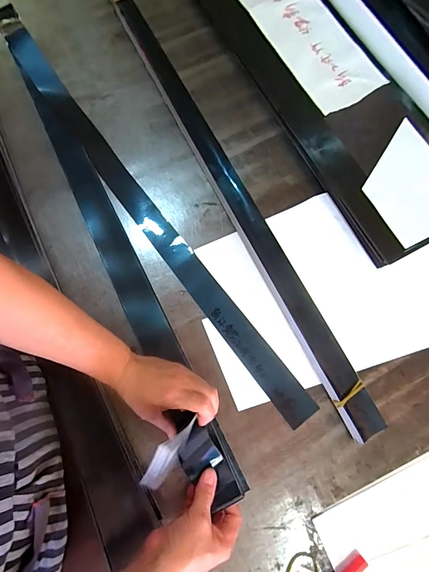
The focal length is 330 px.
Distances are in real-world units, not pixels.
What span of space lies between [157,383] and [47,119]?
47.6 cm

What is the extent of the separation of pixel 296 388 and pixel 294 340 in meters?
0.069

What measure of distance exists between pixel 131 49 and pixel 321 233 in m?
0.497

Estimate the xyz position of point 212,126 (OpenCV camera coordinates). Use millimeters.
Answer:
(-3, -281, 607)

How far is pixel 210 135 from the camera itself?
23.49 inches

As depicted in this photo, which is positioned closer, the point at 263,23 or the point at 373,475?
the point at 373,475

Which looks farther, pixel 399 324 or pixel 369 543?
pixel 399 324

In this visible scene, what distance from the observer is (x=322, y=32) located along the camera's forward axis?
25.58 inches

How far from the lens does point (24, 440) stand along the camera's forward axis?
1.068 feet

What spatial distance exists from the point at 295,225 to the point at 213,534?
438mm

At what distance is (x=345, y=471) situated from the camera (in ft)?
1.442

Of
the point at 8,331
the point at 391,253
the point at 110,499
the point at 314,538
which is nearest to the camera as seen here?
the point at 8,331

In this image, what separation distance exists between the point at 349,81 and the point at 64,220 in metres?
0.554

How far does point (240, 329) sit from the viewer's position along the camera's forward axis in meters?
0.496

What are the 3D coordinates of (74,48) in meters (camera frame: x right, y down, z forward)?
(-0.253, -0.428, 0.630)

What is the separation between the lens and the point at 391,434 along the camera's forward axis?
1.488 feet

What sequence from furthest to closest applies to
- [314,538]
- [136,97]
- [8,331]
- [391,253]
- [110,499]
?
[136,97]
[391,253]
[110,499]
[314,538]
[8,331]

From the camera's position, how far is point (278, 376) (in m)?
0.475

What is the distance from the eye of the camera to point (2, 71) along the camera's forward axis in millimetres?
615

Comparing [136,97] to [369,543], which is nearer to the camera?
[369,543]

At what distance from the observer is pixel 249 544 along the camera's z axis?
1.351ft

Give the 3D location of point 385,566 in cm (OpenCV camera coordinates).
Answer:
(22.0, 36.0, 40.7)

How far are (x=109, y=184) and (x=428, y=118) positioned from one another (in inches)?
22.32
